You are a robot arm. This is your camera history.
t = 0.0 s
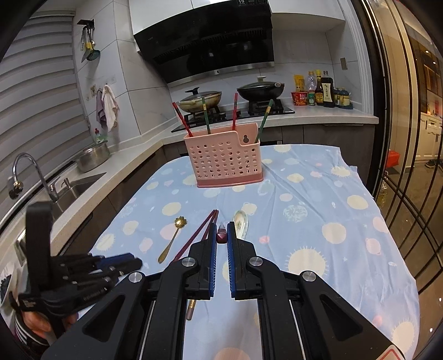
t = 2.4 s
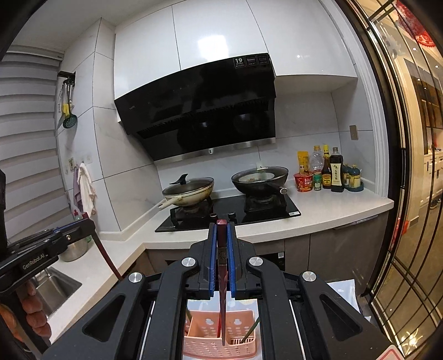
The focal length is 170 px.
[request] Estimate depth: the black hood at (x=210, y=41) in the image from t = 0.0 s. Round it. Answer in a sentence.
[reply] The scene depth at the black hood at (x=210, y=41) in the image from t = 0.0 s is 86 centimeters.
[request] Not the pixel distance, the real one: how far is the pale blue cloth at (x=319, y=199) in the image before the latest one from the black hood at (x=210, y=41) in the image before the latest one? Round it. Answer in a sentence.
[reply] Measured in 3D, the distance from the pale blue cloth at (x=319, y=199) in the image before the latest one to the black hood at (x=210, y=41) in the image before the latest one is 117 centimeters.
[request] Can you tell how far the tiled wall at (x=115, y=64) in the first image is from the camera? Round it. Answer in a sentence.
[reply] The tiled wall at (x=115, y=64) in the first image lies at roughly 70 centimeters from the camera.
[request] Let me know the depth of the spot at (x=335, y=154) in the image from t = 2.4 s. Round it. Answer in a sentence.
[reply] From where the picture was taken, the spot at (x=335, y=154) in the image from t = 2.4 s is about 84 centimeters away.
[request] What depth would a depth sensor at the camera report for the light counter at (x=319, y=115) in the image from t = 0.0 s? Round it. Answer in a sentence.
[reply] The camera sees the light counter at (x=319, y=115) in the image from t = 0.0 s at a depth of 76 centimeters.
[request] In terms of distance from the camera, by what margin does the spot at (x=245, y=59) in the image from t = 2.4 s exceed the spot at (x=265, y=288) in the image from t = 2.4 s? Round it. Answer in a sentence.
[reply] Seen from the camera, the spot at (x=245, y=59) in the image from t = 2.4 s lies further off than the spot at (x=265, y=288) in the image from t = 2.4 s by about 59 centimeters.
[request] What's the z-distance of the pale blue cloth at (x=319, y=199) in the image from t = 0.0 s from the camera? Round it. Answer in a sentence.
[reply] The camera sees the pale blue cloth at (x=319, y=199) in the image from t = 0.0 s at a depth of 34 centimeters.
